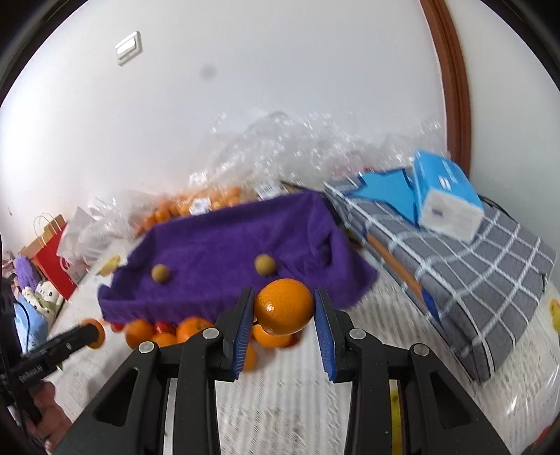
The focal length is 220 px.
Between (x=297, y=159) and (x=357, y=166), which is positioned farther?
(x=297, y=159)

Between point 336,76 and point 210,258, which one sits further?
point 336,76

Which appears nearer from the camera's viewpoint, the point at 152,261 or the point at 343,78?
the point at 152,261

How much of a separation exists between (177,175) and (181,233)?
0.742ft

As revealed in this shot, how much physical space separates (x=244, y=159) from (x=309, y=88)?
0.725ft

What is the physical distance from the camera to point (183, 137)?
17.91 inches

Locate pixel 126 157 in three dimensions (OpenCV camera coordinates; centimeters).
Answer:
(-46.3, -23.8, 47.7)

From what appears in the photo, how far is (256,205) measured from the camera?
14.30 inches

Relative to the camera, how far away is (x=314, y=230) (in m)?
0.282

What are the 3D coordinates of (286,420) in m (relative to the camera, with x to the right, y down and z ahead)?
(0.002, 0.141, 0.122)

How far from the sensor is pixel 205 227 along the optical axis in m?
0.373

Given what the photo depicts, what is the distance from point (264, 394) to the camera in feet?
0.473

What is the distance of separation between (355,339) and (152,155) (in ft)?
2.035

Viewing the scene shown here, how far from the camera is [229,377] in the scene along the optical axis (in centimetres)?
6.5

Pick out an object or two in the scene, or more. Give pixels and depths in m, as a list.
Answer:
- counter (298,385): 0.147 m

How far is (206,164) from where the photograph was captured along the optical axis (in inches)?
18.82

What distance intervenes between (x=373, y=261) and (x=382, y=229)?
0.156 feet

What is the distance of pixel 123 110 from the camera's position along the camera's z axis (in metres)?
0.396
